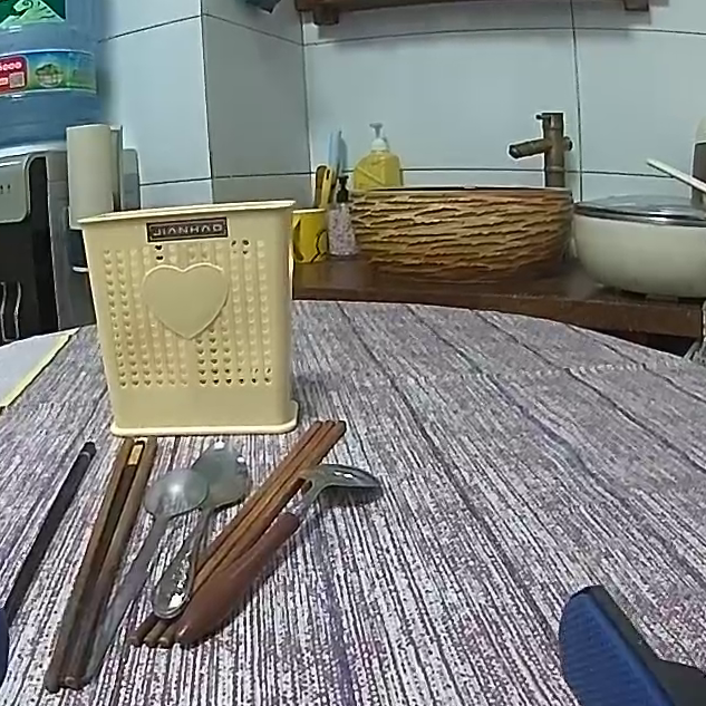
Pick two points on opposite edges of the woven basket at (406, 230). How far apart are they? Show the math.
True size ≈ 13.4 cm
Edges: (461, 187), (461, 277)
Size in the image = 277 − 187 = 90 px
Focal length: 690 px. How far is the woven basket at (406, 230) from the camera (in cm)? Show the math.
Depth = focal length × true size / size in the image = 690 × 13.4 / 90 = 102.7 cm
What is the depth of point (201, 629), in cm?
26.5
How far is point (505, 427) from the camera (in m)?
0.458
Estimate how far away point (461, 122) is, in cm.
129.3
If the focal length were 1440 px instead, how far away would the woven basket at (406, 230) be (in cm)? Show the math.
Depth = focal length × true size / size in the image = 1440 × 13.4 / 90 = 214.4 cm
